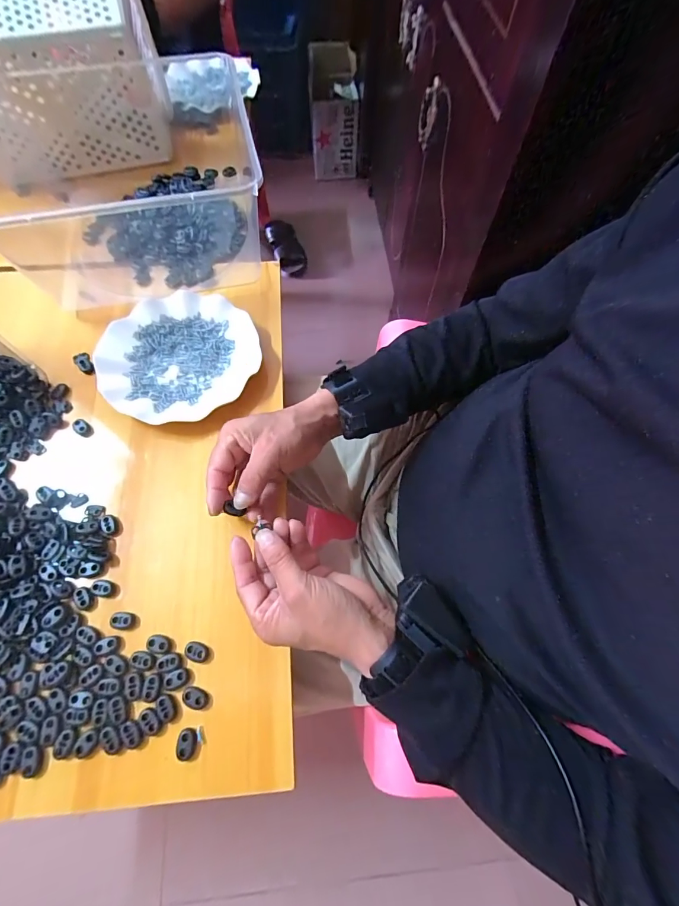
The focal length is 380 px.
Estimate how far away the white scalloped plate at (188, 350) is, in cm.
45.7
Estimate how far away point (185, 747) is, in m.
0.311
